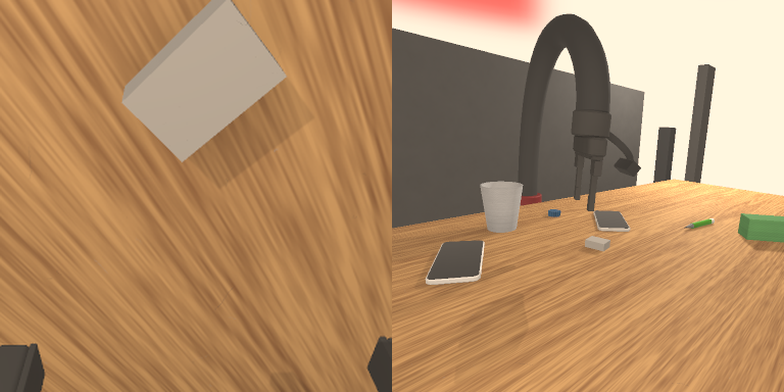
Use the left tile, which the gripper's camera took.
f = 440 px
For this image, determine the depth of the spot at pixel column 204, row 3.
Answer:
Its depth is about 14.1 centimeters.
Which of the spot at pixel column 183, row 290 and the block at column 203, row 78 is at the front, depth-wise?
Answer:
The block at column 203, row 78 sits closer.
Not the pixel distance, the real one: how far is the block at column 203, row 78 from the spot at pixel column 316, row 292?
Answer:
Roughly 12.2 centimeters in a straight line.
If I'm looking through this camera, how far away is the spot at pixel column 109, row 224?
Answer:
18.3 centimeters, roughly.
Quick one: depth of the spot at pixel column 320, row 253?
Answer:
That's 19.8 centimeters.
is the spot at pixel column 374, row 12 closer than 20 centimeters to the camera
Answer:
yes
